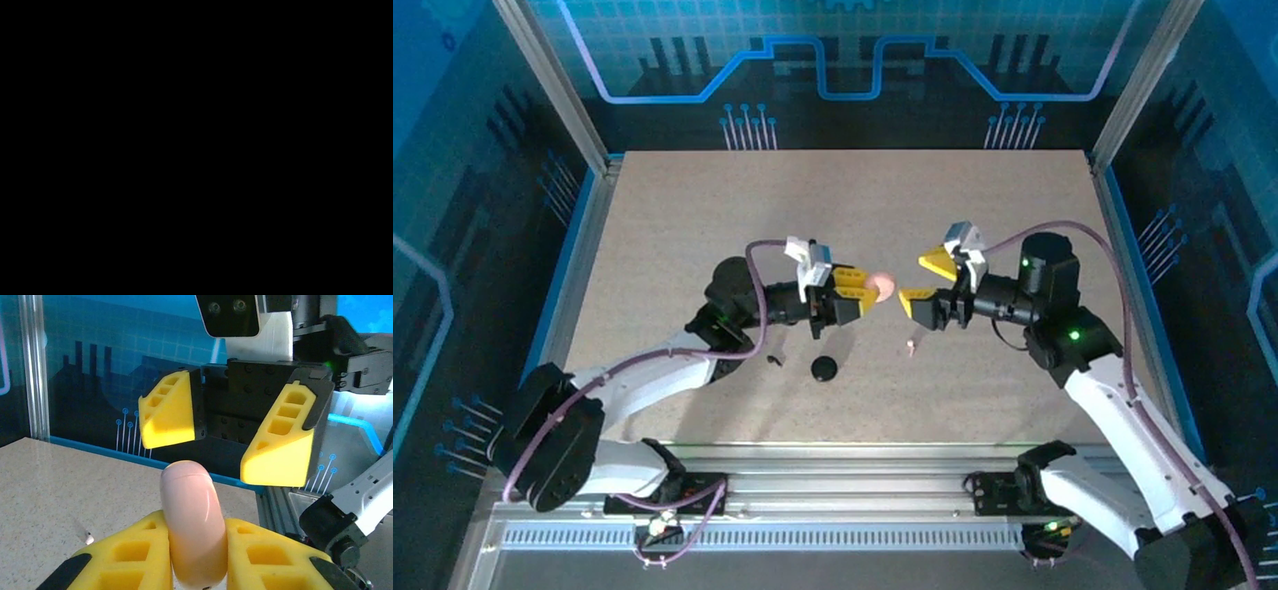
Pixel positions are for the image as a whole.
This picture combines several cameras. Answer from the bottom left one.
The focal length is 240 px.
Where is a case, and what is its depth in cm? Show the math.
Pixel: (191, 523)
Edges: (168, 529), (224, 519)
Size in pixels = √((224 - 168)² + (529 - 519)²) = 57 px
Actual size ≈ 1.9 cm
Depth = focal length · actual size / size in pixels = 240 · 1.9 / 57 = 8.0 cm
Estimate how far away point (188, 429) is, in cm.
19.1
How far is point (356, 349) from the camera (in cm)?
20.7
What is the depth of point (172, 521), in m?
0.076
